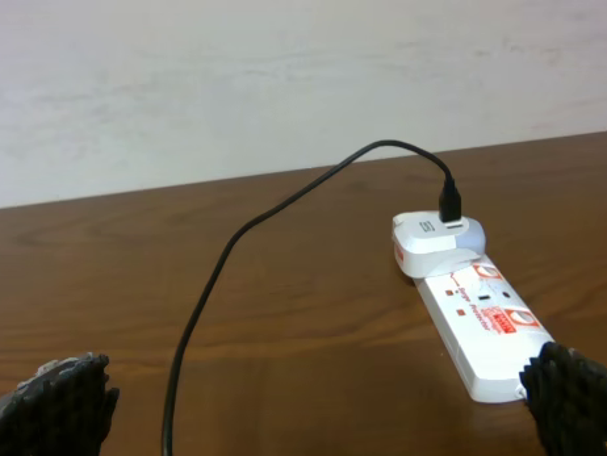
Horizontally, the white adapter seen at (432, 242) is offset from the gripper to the right.
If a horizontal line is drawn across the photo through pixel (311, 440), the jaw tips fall above it.
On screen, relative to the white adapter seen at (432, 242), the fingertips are lower.
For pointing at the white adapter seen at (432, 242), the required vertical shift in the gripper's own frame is down.
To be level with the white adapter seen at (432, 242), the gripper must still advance 24.2 cm.
